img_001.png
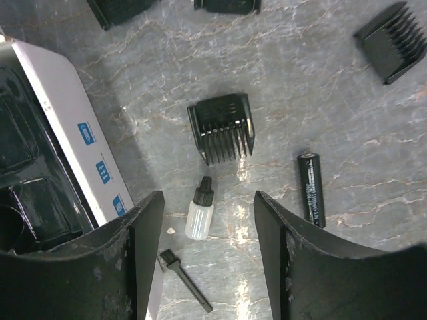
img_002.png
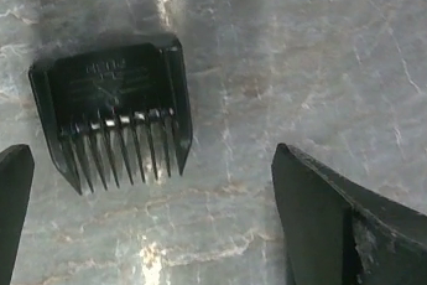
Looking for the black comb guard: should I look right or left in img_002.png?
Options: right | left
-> left
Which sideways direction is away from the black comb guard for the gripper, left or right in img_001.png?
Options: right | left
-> left
